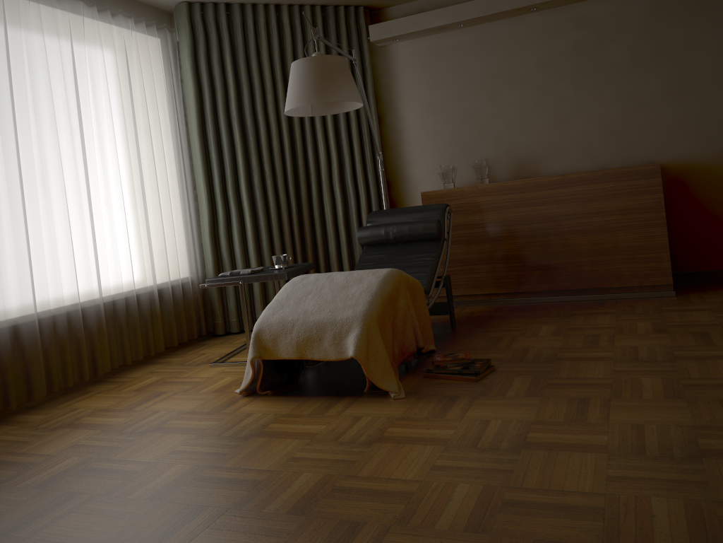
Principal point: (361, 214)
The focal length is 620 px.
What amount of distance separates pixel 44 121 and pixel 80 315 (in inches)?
43.8

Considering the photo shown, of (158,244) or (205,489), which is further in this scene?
(158,244)

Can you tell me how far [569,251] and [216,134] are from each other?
2.70 m

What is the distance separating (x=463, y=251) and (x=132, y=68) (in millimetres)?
2672

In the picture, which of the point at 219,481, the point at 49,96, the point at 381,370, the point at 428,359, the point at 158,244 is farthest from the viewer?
the point at 158,244

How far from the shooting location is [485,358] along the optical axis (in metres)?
3.19

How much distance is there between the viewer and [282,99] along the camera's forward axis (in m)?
4.84

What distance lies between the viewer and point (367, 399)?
2738 millimetres

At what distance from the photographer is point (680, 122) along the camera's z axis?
447cm

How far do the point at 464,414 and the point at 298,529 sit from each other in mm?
925

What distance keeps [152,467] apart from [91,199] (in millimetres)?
2025

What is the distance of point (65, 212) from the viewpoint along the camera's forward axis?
3.54 m

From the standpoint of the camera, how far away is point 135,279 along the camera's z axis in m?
4.04

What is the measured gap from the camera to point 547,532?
5.03 ft

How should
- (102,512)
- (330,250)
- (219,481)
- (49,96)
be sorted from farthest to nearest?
(330,250), (49,96), (219,481), (102,512)

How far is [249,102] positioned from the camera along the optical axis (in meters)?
4.72

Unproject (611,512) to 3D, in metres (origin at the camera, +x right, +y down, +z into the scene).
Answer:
(0.64, 0.76, 1.59)

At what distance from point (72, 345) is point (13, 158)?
108 centimetres

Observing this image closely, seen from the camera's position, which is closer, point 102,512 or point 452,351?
point 102,512

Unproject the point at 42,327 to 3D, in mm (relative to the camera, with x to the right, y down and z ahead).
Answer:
(-1725, 607, 3374)

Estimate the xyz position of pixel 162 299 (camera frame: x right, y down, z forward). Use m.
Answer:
(-1.36, 0.57, 4.25)

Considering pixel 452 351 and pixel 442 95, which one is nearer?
pixel 452 351

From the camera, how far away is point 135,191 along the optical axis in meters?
4.09
